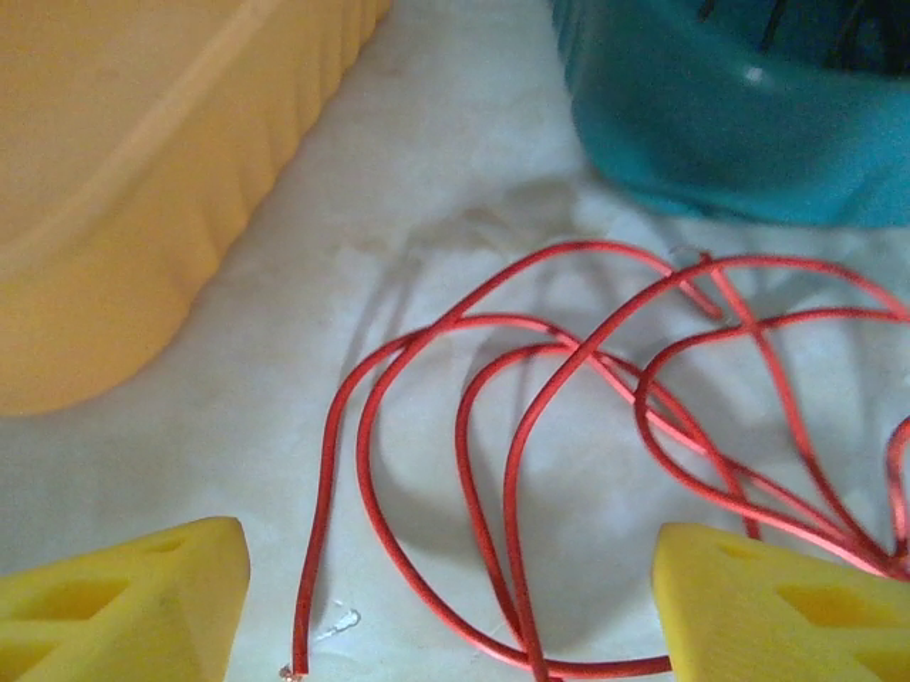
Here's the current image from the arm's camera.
### If this photo were printed on thin paper and viewed from the printed side, on which side would the orange bin at (130, 185) be: right or left? Answer in JSON.
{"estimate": "left"}

### Suppose a robot drags the orange bin at (130, 185) a little to the right. Relative to the image, is that away from the centre or toward the centre? Answer in JSON.
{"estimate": "toward the centre"}

